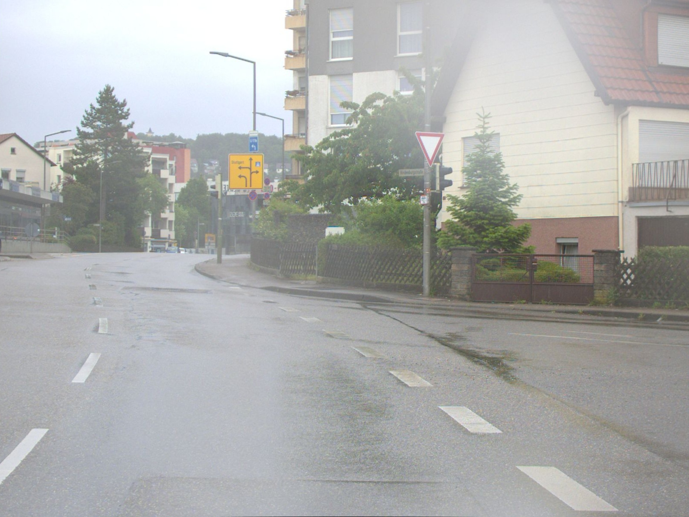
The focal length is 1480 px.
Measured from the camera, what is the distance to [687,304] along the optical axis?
27884 mm

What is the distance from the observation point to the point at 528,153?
3605 centimetres

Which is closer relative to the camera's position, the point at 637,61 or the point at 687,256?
the point at 687,256

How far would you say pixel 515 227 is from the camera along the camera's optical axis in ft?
105

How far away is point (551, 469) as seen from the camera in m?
9.64

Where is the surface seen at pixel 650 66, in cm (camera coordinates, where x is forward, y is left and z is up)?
(3351, -696, 434)

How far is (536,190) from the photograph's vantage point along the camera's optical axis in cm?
3574

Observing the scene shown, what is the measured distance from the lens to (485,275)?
31.1m

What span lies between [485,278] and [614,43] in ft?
21.4

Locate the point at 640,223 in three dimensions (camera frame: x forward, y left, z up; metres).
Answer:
(32.61, -6.55, 0.77)

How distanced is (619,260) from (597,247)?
4828 mm

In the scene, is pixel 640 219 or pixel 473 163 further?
pixel 473 163

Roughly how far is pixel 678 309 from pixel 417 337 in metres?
9.07

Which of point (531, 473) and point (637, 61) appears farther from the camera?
point (637, 61)

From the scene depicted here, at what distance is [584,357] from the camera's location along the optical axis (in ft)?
57.9

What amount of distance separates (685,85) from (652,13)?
1.84 meters

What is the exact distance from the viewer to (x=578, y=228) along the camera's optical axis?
112ft

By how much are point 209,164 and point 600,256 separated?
3503 cm

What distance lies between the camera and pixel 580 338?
20.4 meters

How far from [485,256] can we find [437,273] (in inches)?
47.9

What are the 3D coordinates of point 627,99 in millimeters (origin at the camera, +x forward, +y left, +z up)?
(32172, -6175, 3445)

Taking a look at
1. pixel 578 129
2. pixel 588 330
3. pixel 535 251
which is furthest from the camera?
pixel 578 129

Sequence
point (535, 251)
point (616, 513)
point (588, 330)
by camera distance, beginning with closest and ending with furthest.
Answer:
point (616, 513)
point (588, 330)
point (535, 251)
